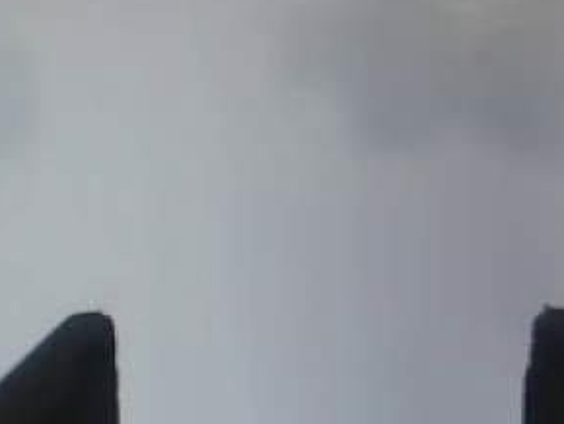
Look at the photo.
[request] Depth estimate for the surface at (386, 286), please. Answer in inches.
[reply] 11.3 inches
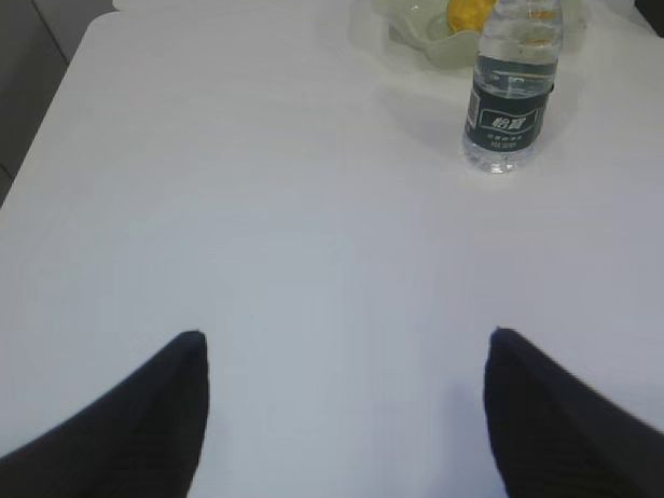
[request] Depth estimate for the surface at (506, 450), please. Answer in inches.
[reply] 4.3 inches
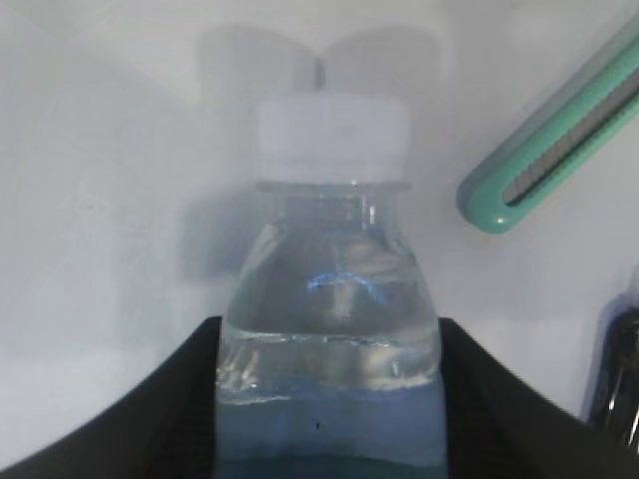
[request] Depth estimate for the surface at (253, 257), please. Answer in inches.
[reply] 5.5 inches
